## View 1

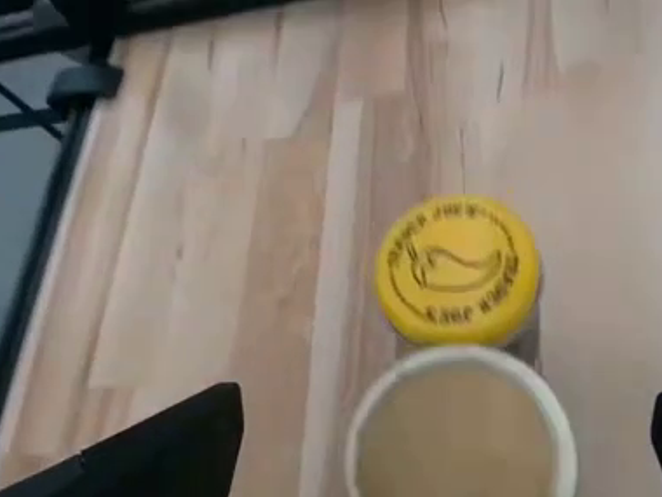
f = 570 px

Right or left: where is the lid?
right
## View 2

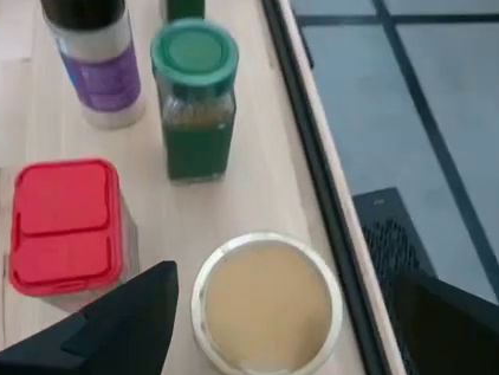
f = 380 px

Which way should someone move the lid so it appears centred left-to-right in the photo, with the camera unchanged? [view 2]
right
